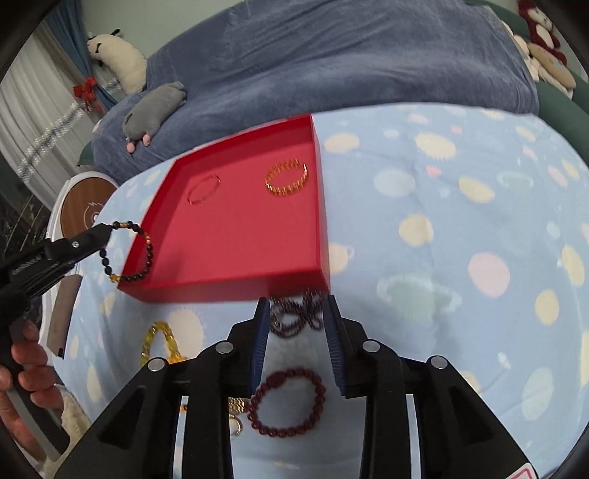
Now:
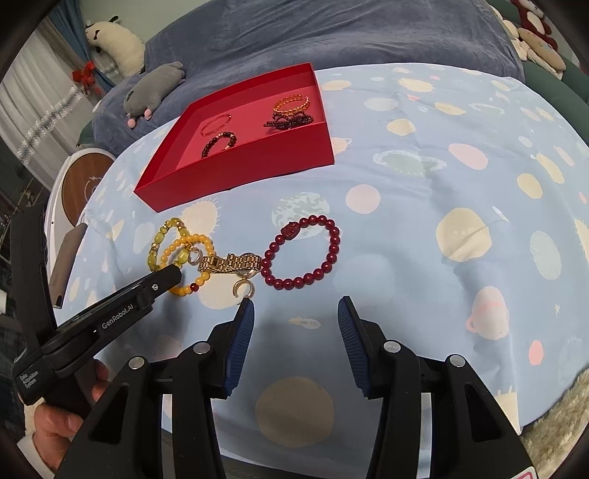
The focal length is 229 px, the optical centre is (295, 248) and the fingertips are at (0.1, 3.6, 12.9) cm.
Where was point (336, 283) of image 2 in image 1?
[317, 440]
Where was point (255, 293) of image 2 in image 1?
[242, 431]
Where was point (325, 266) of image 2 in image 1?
[308, 424]
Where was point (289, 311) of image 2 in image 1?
[273, 455]
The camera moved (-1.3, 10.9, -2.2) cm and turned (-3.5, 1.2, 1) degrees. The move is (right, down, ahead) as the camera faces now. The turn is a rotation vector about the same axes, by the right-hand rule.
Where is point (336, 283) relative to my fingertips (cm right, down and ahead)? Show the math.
In image 1: (317, 440)
Lens distortion: too large to triangulate
Depth ≈ 15.6 cm
Right of the camera = (x − centre x) × depth ÷ focal length = (336 − 295) × 15.6 ÷ 229 = 2.8 cm
Down from the camera = (y − centre y) × depth ÷ focal length = (283 − 248) × 15.6 ÷ 229 = 2.4 cm
Offset = (right, down, depth) − fingertips = (2.8, 2.4, 15.6) − (0.1, 3.6, 12.9) = (2.7, -1.2, 2.7) cm
Would the fingertips close on that exact spot? no
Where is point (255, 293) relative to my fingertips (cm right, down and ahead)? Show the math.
In image 1: (242, 431)
Lens distortion: too large to triangulate
Depth ≈ 17.1 cm
Right of the camera ≈ -3.1 cm
Down from the camera ≈ 3.5 cm
Offset = (right, down, depth) − fingertips = (-3.1, 3.5, 17.1) − (0.1, 3.6, 12.9) = (-3.2, -0.1, 4.2) cm
Would the fingertips close on that exact spot? no
